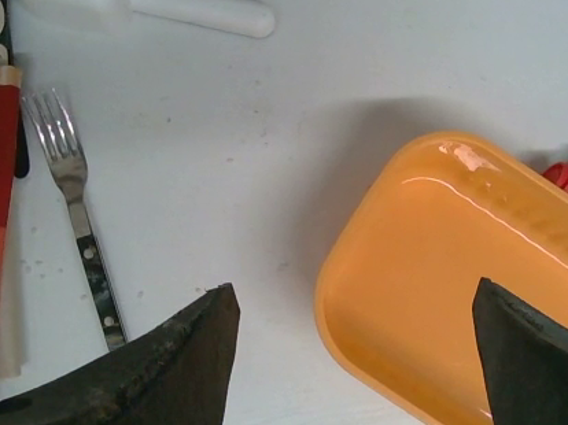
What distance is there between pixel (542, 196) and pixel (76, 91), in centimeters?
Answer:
32.3 cm
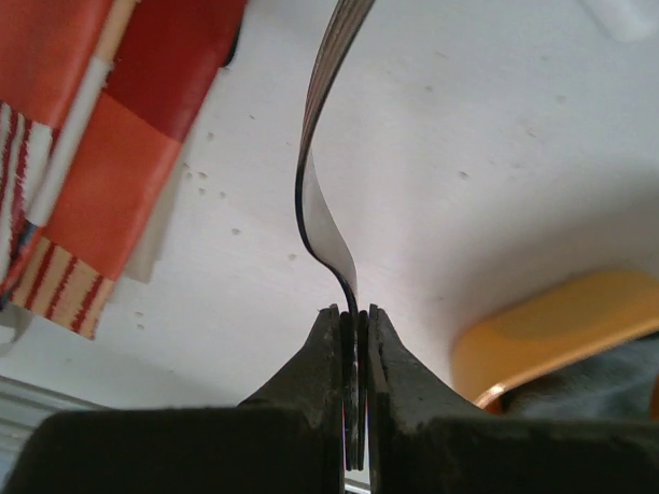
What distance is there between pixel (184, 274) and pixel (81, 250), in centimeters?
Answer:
5.9 cm
